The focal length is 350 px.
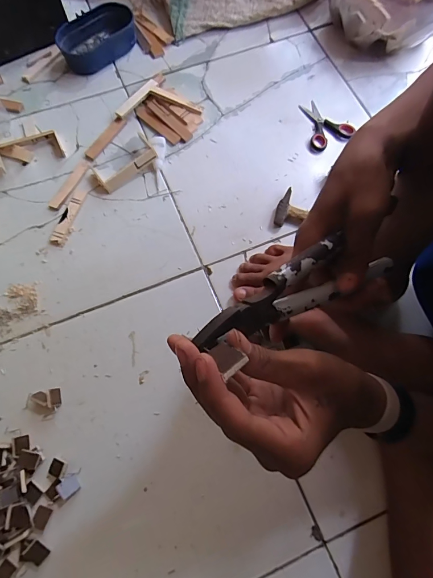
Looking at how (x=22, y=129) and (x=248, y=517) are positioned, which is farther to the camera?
(x=22, y=129)

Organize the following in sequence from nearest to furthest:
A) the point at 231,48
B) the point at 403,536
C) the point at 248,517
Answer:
the point at 403,536, the point at 248,517, the point at 231,48

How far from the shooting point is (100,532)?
1.394 feet

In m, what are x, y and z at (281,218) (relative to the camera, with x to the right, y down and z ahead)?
(0.106, -0.115, 0.566)

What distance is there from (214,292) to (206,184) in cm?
19.7

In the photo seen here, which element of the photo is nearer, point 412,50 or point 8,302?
point 8,302

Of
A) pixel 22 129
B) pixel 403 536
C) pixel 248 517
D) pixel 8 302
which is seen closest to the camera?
pixel 403 536

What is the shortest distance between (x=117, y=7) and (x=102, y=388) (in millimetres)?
699

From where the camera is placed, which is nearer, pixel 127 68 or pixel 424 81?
pixel 424 81

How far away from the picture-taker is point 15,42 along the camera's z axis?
655 millimetres

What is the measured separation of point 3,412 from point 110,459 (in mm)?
161

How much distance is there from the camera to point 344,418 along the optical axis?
0.778 feet

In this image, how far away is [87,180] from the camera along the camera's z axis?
594mm

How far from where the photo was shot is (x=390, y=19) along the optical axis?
61.1cm

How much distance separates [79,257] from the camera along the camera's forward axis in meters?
0.550

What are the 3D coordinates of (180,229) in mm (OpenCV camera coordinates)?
(-59, -97, 571)

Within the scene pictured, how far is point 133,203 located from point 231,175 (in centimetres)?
17.5

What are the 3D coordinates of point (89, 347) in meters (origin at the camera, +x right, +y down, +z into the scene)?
(-0.183, 0.083, 0.504)

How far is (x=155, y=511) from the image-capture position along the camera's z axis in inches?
17.20

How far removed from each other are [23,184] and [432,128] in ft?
1.934

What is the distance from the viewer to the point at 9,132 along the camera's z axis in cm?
62.3

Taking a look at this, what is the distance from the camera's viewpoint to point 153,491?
0.443m

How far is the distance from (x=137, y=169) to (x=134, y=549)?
1.785 ft
